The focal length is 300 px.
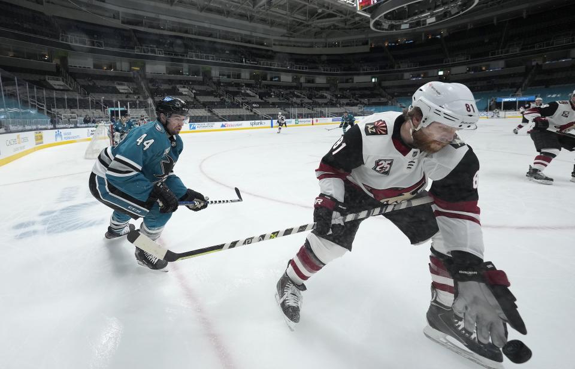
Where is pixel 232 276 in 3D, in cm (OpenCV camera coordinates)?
(-38, 63, 202)

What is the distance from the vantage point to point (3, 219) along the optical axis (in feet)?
10.2

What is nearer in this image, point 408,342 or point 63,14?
point 408,342

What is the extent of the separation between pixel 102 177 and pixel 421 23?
75.5ft

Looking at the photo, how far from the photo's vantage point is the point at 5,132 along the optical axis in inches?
260

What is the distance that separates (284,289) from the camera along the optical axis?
1642 millimetres

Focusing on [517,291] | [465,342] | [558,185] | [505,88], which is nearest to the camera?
[465,342]

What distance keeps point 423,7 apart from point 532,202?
1930 cm

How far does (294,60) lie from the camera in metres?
35.9

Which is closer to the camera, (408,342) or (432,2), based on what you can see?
(408,342)

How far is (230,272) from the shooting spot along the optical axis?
207 centimetres

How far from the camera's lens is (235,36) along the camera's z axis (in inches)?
1220

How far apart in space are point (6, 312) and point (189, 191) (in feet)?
4.18

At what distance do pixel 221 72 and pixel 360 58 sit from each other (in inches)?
736

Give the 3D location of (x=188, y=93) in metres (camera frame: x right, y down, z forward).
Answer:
(-8.74, -8.06, 26.08)

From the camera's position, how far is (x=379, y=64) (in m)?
38.0

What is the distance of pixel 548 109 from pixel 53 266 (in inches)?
243

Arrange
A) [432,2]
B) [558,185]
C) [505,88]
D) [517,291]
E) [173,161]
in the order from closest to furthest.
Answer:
[517,291] < [173,161] < [558,185] < [432,2] < [505,88]

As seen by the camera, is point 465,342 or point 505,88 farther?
point 505,88

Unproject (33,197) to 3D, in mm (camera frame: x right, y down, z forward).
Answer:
(-3328, 169, 3879)

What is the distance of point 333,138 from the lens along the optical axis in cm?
1196

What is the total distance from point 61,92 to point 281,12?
19.5m

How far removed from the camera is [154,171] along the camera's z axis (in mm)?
2096
